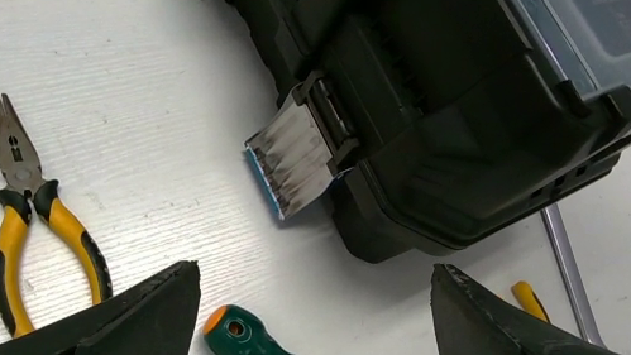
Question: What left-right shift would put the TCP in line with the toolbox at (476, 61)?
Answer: 7.1 centimeters right

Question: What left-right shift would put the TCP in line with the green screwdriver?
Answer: 5.0 centimeters left

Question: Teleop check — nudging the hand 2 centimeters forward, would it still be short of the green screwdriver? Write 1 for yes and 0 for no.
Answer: 1

